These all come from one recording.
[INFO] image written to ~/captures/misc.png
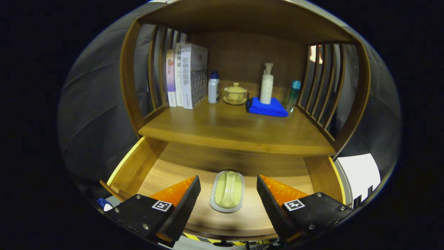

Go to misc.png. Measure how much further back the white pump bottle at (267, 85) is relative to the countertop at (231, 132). 0.111 m
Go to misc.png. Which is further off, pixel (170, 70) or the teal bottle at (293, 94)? the teal bottle at (293, 94)
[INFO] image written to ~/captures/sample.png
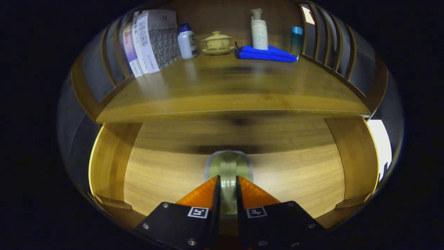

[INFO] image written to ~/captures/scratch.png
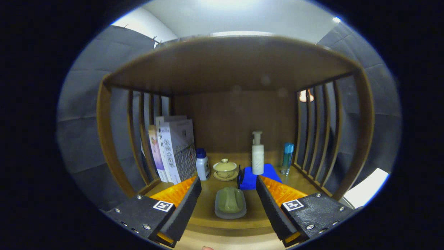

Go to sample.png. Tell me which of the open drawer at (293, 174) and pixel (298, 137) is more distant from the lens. pixel (298, 137)
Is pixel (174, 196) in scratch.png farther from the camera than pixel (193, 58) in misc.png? no
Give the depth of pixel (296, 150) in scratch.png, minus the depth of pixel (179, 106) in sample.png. 0.291 m
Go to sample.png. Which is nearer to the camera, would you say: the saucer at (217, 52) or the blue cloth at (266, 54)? the blue cloth
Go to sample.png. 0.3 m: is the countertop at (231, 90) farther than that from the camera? no
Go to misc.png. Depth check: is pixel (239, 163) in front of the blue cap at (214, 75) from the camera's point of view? yes
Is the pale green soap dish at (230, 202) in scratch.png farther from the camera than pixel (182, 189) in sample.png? yes
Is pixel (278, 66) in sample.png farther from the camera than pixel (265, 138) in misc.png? no
